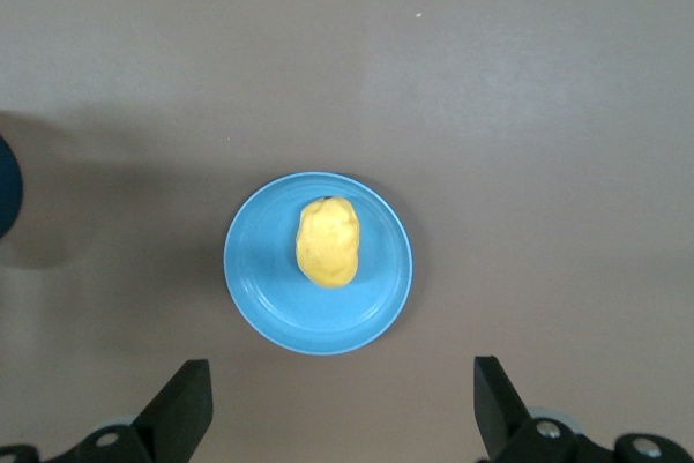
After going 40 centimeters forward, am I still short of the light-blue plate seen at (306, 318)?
no

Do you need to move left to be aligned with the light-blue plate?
yes

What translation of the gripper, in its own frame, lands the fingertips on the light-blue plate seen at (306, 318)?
left by 5.8 centimeters, then down by 10.2 centimeters, then forward by 31.5 centimeters

